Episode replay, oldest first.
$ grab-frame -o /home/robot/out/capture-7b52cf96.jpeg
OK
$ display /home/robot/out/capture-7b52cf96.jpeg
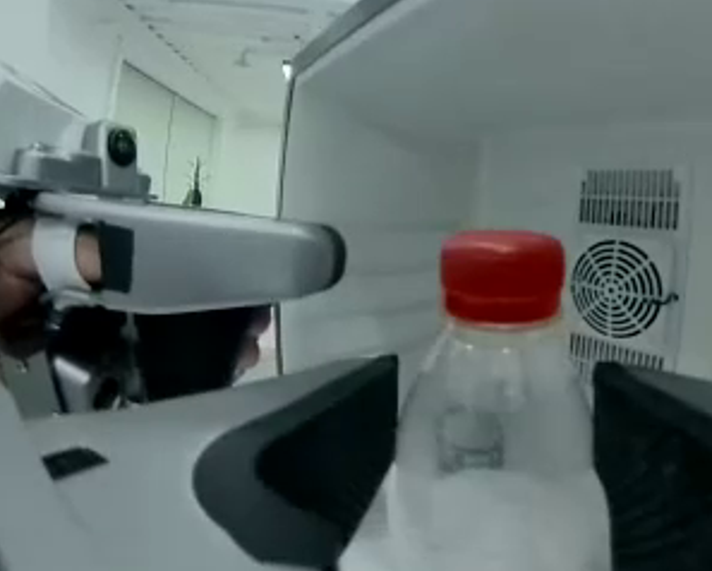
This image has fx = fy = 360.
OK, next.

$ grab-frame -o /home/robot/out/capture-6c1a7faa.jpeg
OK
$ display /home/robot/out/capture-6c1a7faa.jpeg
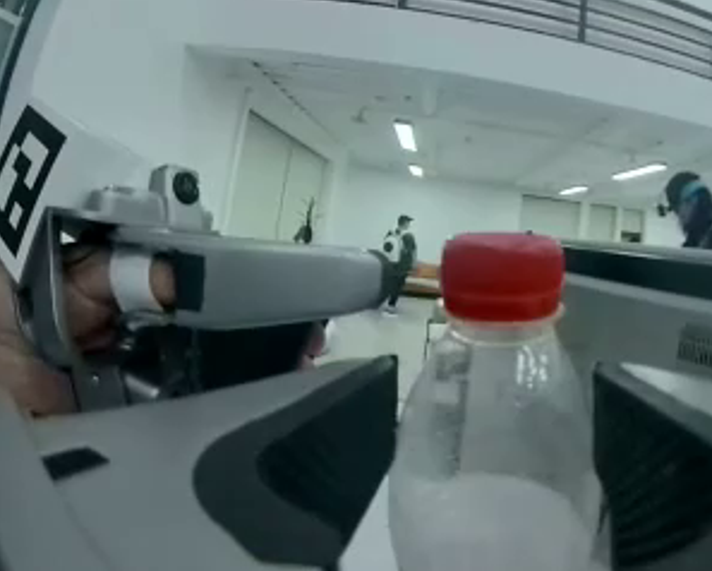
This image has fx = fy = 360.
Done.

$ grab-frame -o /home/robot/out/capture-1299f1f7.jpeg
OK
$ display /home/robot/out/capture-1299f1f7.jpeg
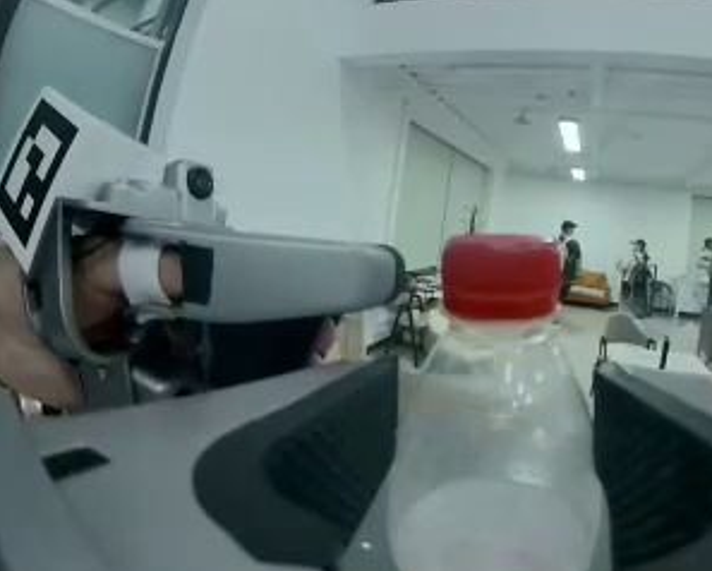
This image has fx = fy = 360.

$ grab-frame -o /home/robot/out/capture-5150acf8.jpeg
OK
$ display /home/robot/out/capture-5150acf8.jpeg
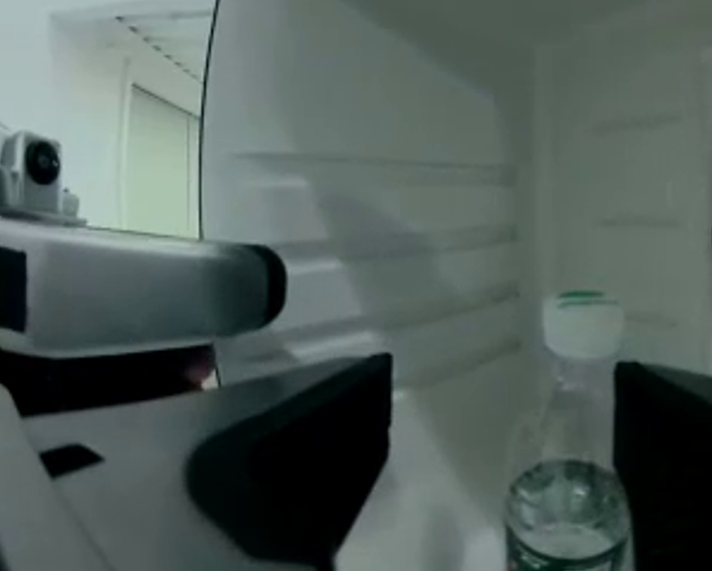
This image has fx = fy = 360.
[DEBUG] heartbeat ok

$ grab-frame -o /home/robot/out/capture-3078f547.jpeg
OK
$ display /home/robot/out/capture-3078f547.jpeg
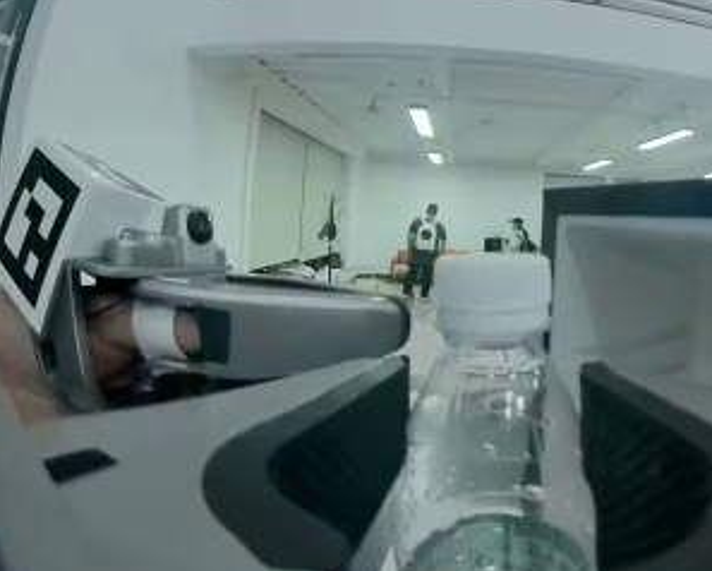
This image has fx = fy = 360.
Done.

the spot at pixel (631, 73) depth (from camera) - 177.3cm
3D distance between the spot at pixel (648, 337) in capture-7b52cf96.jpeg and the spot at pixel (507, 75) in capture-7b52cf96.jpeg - 22.4cm
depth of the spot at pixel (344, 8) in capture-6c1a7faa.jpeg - 229.8cm
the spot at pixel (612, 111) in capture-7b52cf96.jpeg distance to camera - 18.6cm
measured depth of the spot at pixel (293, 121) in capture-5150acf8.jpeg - 16.4cm
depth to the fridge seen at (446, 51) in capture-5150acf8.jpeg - 17.6cm
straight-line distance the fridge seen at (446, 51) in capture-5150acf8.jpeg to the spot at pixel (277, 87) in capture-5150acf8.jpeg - 10.1cm
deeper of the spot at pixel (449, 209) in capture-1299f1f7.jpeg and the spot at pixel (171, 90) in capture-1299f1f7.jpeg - the spot at pixel (449, 209) in capture-1299f1f7.jpeg
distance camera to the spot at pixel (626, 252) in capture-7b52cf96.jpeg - 22.2cm
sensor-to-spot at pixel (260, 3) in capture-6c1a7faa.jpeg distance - 243.0cm
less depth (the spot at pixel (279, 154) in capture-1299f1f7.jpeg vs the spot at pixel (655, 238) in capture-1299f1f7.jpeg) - the spot at pixel (279, 154) in capture-1299f1f7.jpeg
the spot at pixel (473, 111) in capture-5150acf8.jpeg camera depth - 19.3cm
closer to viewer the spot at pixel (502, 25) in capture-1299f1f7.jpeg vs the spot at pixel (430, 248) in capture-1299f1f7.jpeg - the spot at pixel (502, 25) in capture-1299f1f7.jpeg
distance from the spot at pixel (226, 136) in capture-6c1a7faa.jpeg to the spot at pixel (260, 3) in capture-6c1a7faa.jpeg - 148.2cm
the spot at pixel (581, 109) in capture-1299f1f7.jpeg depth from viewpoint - 285.0cm
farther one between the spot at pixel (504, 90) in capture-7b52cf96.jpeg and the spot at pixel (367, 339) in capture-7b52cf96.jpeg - the spot at pixel (367, 339) in capture-7b52cf96.jpeg
